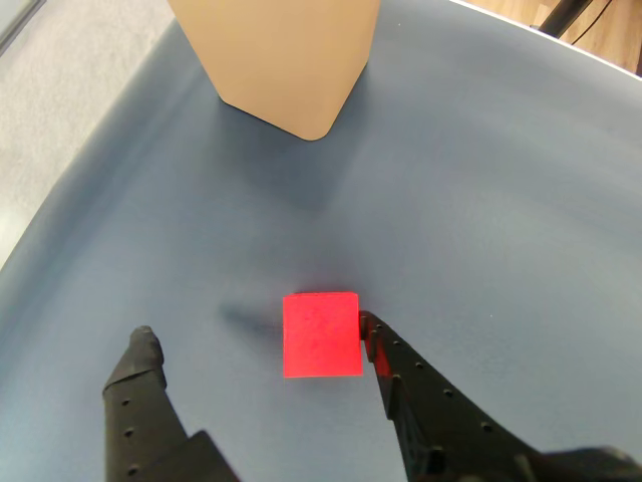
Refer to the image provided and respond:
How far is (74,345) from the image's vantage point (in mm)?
144

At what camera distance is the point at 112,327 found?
0.475 ft

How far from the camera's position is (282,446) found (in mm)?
136

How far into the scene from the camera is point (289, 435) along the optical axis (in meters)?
0.136

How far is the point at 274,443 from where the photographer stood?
5.35 inches
